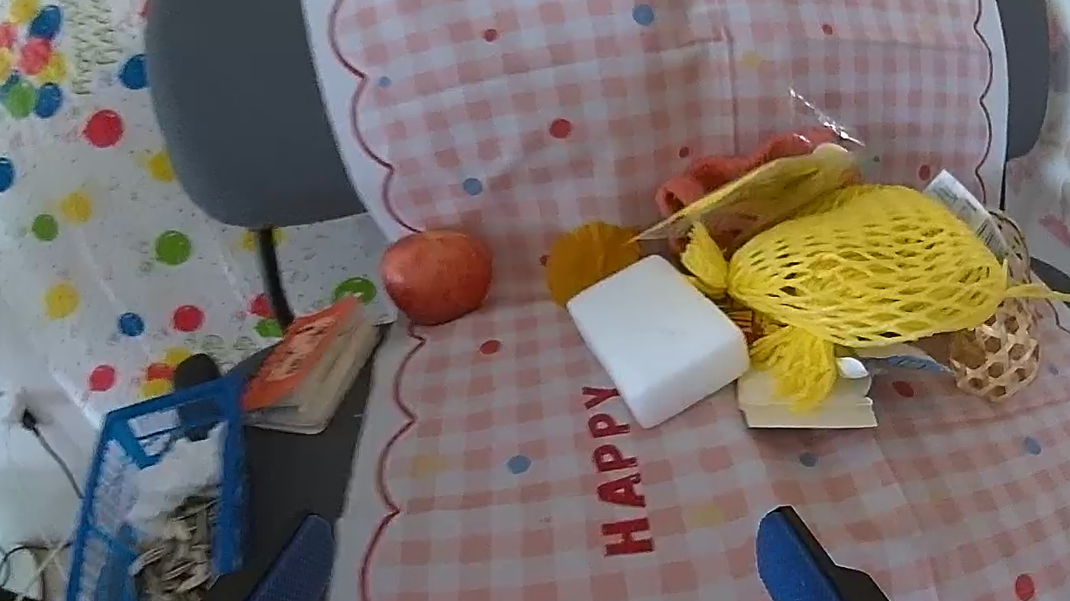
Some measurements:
Is a leftward sweep from the image centre the one that risks meeting the blue crate at pixel (x=155, y=512)? -> Yes
Switching this landscape shot to portrait by rotating it 90 degrees to the left, is the apple at pixel (x=437, y=275) above or below the white block at pixel (x=655, y=340)? -> Below
Sweeping a vertical line from the image's left edge toward its right, would it reach the small book at pixel (x=312, y=361) before the red word HAPPY at pixel (x=617, y=460)? -> Yes
Suppose the small book at pixel (x=312, y=361) and the red word HAPPY at pixel (x=617, y=460) swapped positions. From the camera's view, which side of the red word HAPPY at pixel (x=617, y=460) would the small book at pixel (x=312, y=361) sit on, left or right? -> Right
